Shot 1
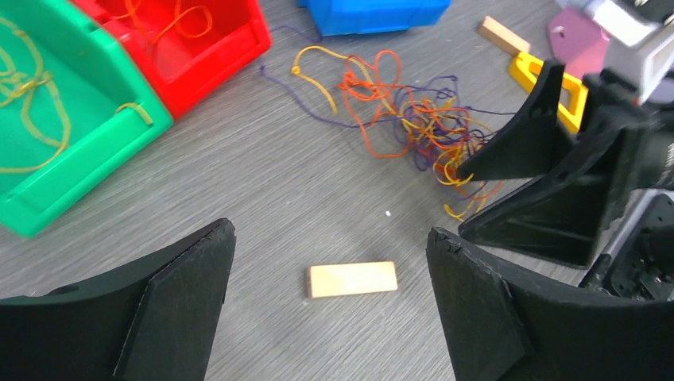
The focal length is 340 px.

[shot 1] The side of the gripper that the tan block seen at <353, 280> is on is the right.
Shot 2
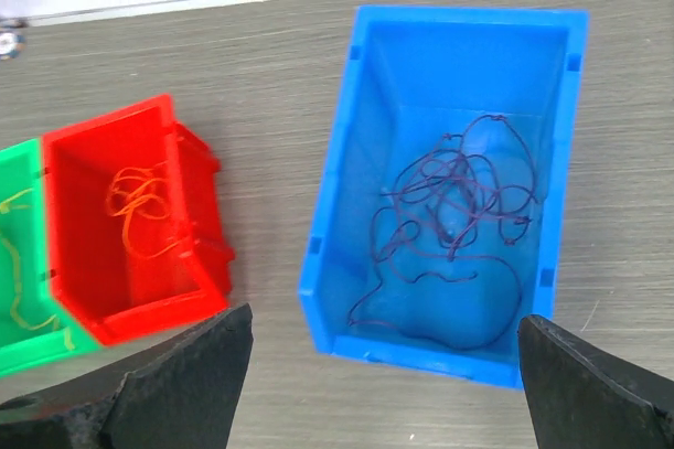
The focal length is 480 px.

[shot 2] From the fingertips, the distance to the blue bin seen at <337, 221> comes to 174 mm.
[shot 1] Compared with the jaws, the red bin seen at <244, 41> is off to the left.
